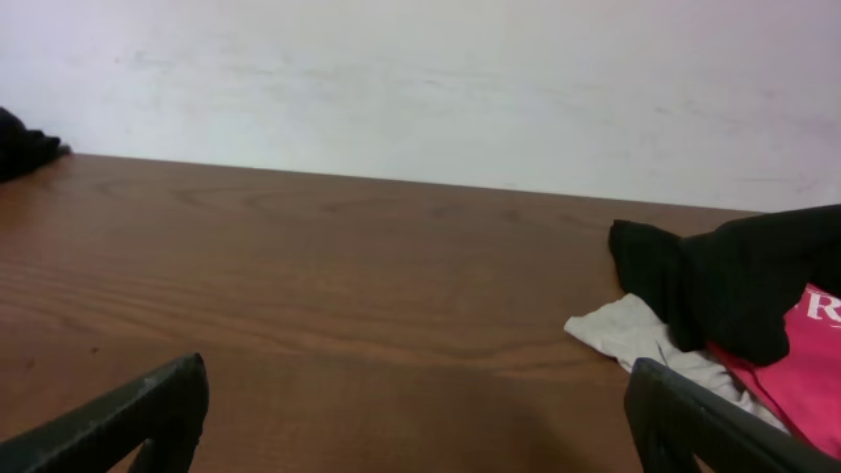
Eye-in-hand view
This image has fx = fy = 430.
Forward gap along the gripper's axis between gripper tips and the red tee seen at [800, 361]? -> 151 millimeters.
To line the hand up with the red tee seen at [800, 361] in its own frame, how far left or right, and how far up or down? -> Right by 255 millimeters, then down by 123 millimeters.
